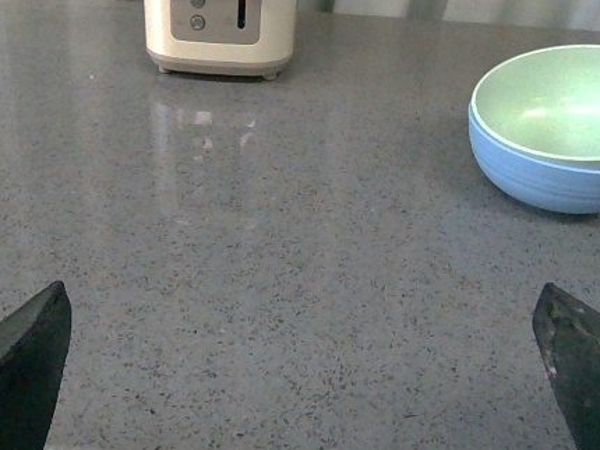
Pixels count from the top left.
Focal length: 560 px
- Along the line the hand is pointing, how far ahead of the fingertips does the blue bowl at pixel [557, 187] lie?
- about 22.8 centimetres
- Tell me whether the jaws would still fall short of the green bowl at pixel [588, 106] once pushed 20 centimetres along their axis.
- yes
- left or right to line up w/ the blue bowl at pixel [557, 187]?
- right
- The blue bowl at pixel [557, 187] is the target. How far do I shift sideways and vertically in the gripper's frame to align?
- right by 19.1 centimetres and down by 10.9 centimetres
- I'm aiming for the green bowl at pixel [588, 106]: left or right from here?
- right
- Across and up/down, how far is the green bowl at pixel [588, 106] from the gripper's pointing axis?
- right by 25.8 centimetres and down by 9.2 centimetres
